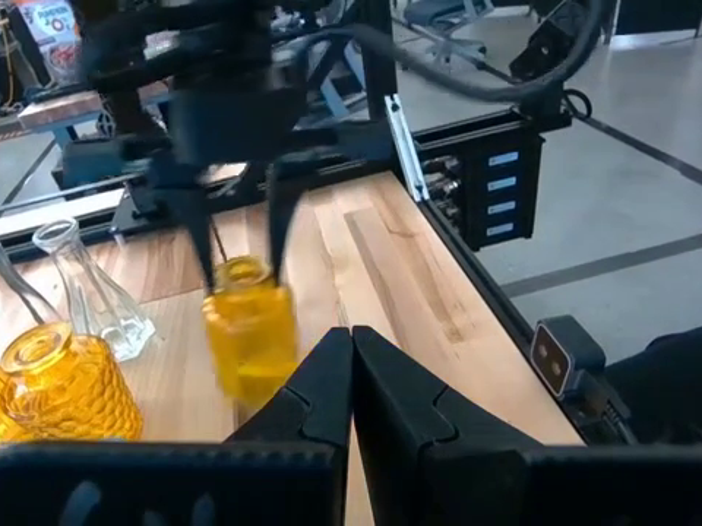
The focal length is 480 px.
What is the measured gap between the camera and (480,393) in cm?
39.0

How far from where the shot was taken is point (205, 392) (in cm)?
37.0

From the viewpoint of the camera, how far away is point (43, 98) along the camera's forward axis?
61.17 inches

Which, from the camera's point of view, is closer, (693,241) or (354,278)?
(354,278)

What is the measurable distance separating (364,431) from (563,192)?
7.693 ft

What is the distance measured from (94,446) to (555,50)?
2.504 feet

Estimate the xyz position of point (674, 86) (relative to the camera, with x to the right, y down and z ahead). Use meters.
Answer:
(1.913, -1.045, 2.963)

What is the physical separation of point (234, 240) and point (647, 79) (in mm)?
3381

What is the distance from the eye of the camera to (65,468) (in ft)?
0.107

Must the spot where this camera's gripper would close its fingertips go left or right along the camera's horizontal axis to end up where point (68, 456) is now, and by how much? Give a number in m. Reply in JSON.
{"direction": "left", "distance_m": 0.021}

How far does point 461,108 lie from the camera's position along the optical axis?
3073mm

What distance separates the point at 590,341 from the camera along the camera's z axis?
35.0cm

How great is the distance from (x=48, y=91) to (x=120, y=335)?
161.3cm

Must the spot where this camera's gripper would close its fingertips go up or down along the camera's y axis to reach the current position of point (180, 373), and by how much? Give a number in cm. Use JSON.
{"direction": "down", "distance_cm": 7.4}

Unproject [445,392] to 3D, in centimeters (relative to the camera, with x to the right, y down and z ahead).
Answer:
(1.4, 2.0, 7.4)

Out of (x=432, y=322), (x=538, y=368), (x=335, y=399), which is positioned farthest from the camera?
(x=432, y=322)

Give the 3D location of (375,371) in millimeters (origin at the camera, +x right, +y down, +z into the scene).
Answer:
(4, 19, 82)

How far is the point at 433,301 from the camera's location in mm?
482

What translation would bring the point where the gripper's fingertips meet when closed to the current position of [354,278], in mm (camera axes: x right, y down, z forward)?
(2, -3, 420)

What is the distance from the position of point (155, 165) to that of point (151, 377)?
0.215m

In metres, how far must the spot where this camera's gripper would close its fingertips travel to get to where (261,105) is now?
0.141

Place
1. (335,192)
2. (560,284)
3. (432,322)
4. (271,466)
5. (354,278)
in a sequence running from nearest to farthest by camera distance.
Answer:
(271,466) < (432,322) < (354,278) < (335,192) < (560,284)

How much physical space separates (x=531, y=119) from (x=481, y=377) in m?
0.487

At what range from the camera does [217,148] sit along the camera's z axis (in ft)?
0.714

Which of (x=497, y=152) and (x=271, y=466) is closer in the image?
(x=271, y=466)

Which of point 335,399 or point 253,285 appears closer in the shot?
point 335,399

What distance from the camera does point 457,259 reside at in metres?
0.530
